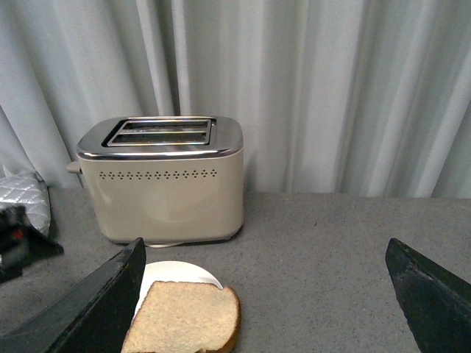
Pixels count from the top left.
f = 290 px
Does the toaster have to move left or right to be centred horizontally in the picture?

Right

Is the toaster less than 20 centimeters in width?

No

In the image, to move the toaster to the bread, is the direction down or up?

Down

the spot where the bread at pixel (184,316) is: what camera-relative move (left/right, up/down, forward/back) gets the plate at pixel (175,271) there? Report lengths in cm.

Right by 2.6 centimeters / down by 3.4 centimeters / back by 7.4 centimeters

